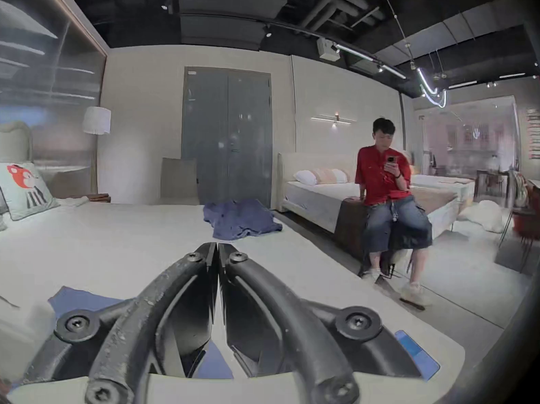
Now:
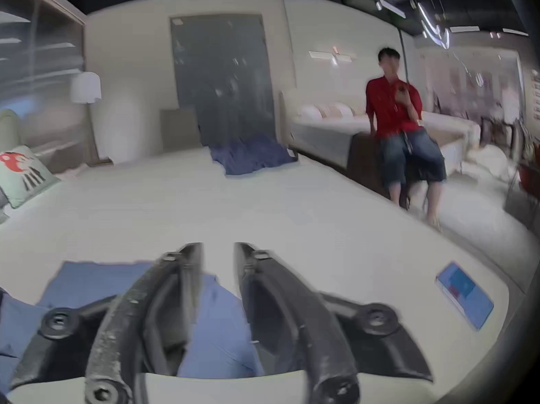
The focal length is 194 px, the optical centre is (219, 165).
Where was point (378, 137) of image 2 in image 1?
[365, 205]
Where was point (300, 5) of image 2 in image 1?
[307, 68]
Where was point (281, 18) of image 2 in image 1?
[288, 81]
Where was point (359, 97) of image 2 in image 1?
[353, 163]
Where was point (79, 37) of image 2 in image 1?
[100, 67]
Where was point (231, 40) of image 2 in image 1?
[239, 98]
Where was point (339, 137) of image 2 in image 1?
[331, 202]
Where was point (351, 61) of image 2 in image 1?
[350, 125]
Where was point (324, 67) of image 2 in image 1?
[323, 131]
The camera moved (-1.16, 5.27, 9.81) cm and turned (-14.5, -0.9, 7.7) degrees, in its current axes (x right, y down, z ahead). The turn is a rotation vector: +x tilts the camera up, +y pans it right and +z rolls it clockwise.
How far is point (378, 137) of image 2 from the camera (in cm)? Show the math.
Match in image 1: (365, 205)
Lens distortion: too large to triangulate
Estimated depth ≈ 114.8 cm
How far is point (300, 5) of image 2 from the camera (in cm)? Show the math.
Match in image 1: (307, 68)
Lens distortion: too large to triangulate
Estimated depth ≈ 242.5 cm
